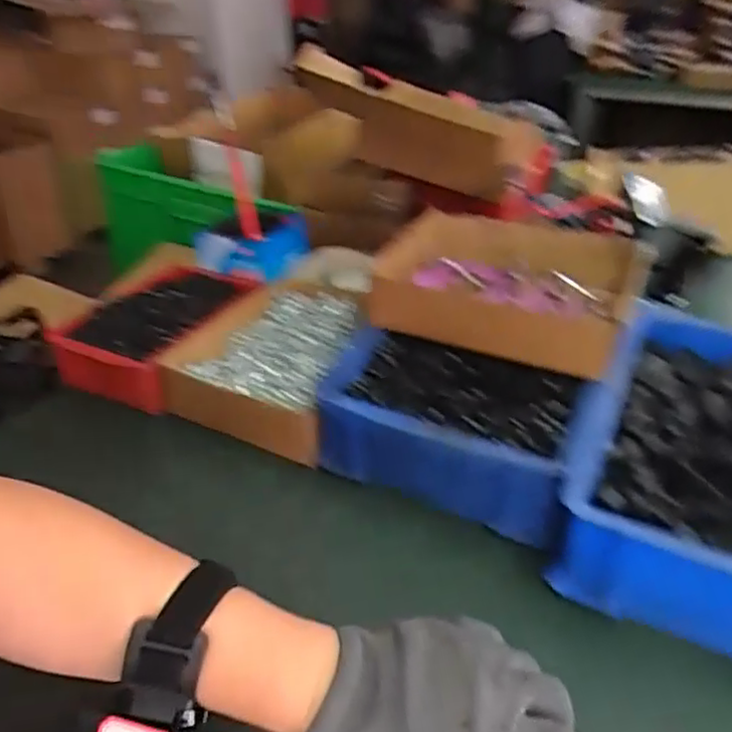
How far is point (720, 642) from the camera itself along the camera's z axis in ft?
1.344

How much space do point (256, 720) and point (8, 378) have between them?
767 millimetres

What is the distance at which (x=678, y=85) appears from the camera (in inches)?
86.27

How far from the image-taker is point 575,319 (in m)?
0.607

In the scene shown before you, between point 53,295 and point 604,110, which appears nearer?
point 53,295

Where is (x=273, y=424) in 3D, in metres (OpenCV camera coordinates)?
(-0.079, 0.050, 0.558)

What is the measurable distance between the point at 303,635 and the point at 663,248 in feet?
2.006

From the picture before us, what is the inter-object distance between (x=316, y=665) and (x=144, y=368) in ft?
1.144

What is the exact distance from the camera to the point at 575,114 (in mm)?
2463

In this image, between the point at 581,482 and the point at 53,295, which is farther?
the point at 53,295

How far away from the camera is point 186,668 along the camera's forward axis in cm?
30.2

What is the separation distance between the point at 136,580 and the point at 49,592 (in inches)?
1.51

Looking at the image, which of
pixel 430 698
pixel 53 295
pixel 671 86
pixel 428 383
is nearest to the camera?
pixel 430 698

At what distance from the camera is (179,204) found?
114.0cm

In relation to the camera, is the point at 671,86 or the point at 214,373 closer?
the point at 214,373

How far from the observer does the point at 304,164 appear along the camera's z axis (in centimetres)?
121.0

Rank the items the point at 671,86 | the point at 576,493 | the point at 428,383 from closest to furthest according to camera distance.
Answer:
1. the point at 576,493
2. the point at 428,383
3. the point at 671,86

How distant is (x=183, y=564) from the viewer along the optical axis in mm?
333

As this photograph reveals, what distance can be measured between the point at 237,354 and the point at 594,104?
7.169 ft

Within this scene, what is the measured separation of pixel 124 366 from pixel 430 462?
292 millimetres

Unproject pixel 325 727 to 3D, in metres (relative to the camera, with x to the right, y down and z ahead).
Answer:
(-0.019, 0.167, 0.304)

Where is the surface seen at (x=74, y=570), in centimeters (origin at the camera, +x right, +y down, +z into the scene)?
(-13.8, 9.7, 31.0)

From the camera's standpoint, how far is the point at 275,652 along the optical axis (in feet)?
1.033
